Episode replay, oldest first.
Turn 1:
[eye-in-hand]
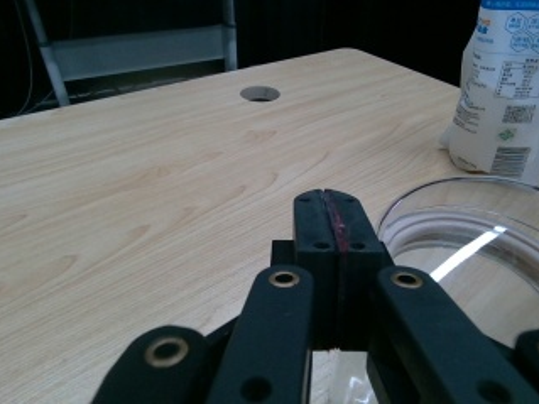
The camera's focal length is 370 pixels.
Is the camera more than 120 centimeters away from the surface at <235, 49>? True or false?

True.

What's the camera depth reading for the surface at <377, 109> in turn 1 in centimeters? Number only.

43.6

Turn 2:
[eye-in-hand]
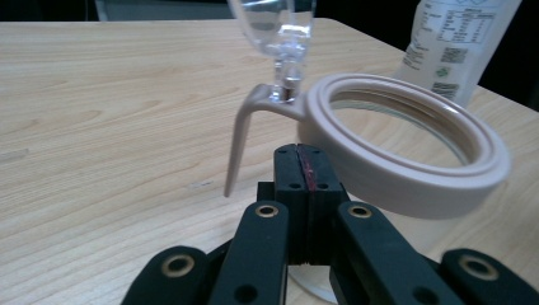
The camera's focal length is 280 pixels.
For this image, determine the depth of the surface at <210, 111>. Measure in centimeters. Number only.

25.9

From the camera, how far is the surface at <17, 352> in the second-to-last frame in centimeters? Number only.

19.6

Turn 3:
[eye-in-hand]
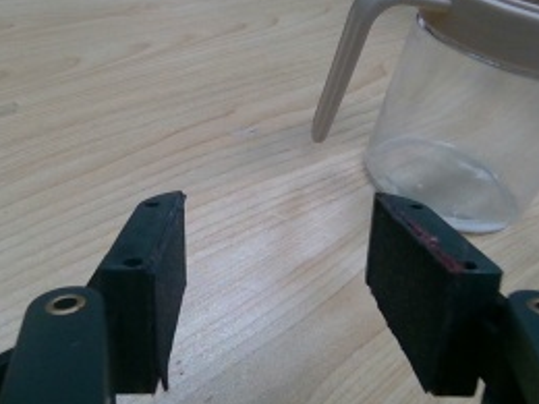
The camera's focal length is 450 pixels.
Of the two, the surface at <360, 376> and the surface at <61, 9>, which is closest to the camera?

surface at <360, 376>

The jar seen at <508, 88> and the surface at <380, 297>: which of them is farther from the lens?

jar seen at <508, 88>

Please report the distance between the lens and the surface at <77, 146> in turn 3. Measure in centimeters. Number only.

20.6

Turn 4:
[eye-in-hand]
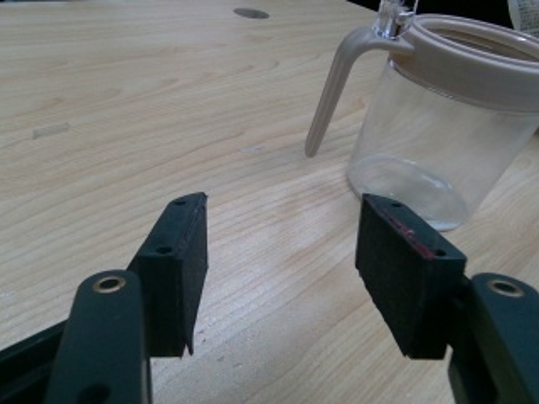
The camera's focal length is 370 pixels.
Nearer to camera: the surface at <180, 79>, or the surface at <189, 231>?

surface at <189, 231>

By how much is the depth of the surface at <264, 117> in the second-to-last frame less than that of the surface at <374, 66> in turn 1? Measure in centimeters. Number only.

30.0

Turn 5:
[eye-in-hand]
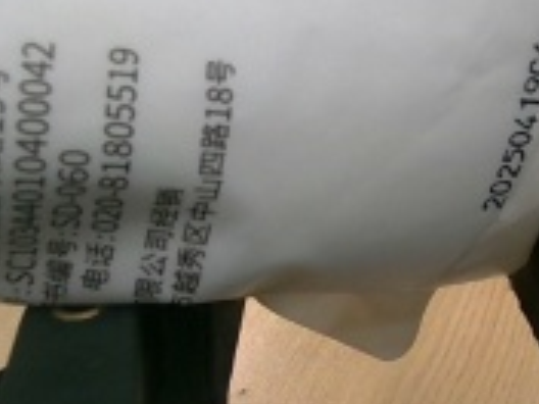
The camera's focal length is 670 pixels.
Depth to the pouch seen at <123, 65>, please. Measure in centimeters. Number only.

5.9

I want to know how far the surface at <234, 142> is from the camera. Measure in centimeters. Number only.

6.2

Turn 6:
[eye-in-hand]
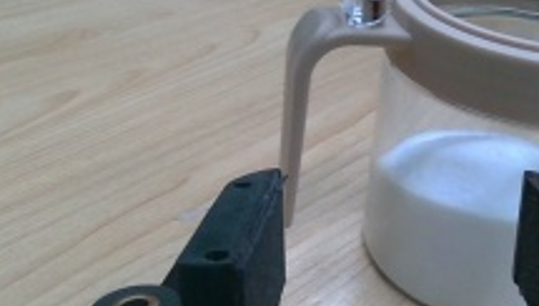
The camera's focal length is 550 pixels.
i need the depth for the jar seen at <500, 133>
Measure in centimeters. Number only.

12.8

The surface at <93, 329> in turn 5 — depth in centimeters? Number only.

6.6

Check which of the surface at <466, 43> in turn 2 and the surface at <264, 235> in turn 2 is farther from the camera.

surface at <466, 43> in turn 2

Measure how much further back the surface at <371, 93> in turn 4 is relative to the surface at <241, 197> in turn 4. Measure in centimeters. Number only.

14.7

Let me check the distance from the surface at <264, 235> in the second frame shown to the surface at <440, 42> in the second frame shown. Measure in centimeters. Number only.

30.2

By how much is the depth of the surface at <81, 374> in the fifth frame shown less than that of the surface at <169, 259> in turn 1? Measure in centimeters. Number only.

18.6

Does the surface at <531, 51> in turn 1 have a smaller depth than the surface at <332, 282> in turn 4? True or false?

False.

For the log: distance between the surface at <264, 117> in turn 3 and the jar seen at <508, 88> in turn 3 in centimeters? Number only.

12.4

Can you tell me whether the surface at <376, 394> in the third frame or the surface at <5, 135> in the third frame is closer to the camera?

surface at <376, 394> in the third frame

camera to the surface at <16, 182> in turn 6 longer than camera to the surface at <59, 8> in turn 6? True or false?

False.

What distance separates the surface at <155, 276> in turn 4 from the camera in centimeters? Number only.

7.0

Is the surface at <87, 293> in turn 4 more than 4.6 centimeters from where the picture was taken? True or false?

True.

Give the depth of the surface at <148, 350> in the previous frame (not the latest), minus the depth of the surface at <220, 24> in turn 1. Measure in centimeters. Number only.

-153.6

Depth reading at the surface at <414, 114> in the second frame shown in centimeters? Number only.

13.2

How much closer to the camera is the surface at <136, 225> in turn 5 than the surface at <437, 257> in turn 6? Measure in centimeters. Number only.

9.2

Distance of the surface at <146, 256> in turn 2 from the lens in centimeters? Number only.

14.5

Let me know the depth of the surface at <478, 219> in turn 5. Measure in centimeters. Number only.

7.3

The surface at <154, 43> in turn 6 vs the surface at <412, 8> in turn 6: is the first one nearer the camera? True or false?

False.

